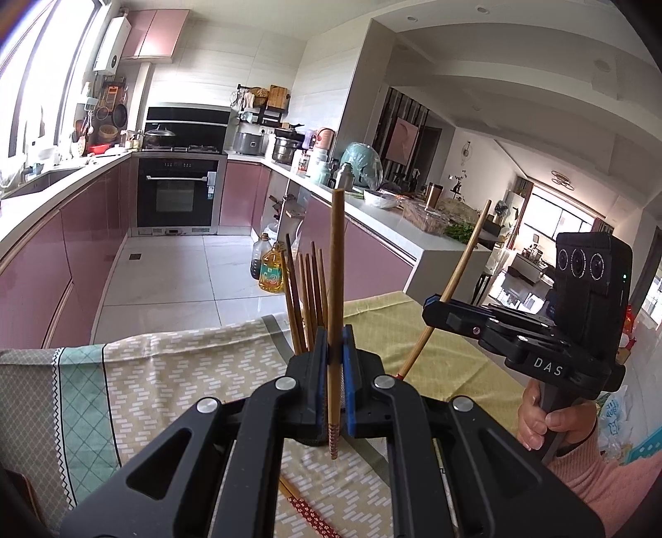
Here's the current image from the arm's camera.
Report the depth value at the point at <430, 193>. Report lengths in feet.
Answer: The depth is 4.2 feet.
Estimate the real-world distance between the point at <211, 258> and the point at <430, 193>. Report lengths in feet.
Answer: Best guess: 5.6 feet.
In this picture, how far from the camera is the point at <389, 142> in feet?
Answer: That's 11.2 feet.
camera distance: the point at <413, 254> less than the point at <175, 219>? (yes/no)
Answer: yes
